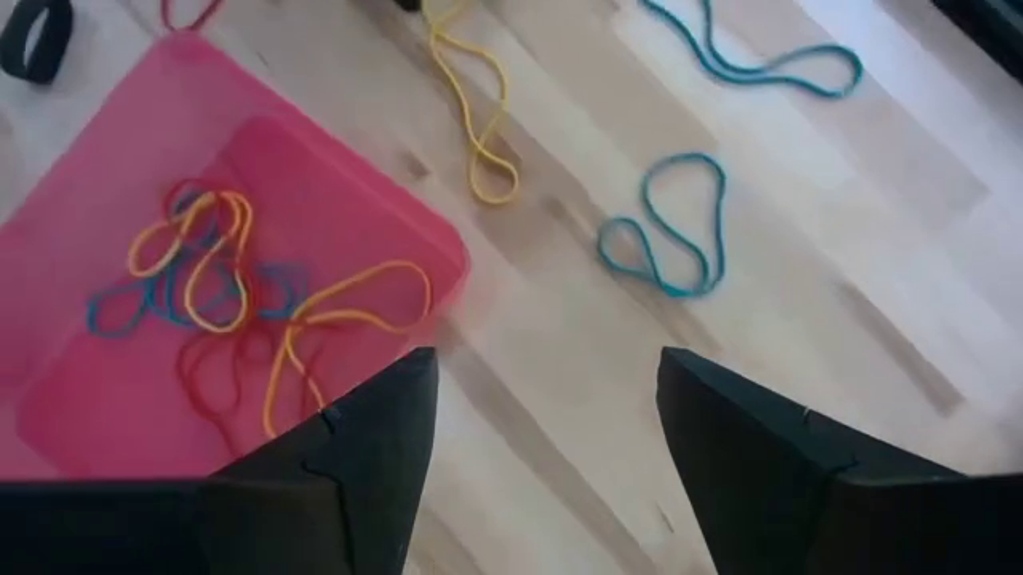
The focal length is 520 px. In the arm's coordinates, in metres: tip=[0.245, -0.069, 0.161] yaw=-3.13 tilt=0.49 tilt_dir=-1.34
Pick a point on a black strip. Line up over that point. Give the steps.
Black strip: pixel (34, 66)
Going straight down, the gripper lands at: (566, 358)
Error right in the image ≈ -0.314 m
Error up in the image ≈ 0.171 m
Image right, in the arm's axes = (cos(yaw), sin(yaw)) = (cos(-3.13), sin(-3.13)) = (-1.000, -0.012)
Image up, in the arm's axes = (-sin(yaw), cos(yaw)) = (0.012, -1.000)
Move = error right × image right + error up × image up = -0.314 × (-1.000, -0.012) + 0.171 × (0.012, -1.000) = (0.316, -0.167) m
Target = tip + move = (0.245, -0.069) + (0.316, -0.167) = (0.561, -0.236) m
Distance to move = √(0.316² + (-0.167)²) = 0.357 m
Lined up already (within 0.02 m)? 0.357 ≥ 0.02, so no
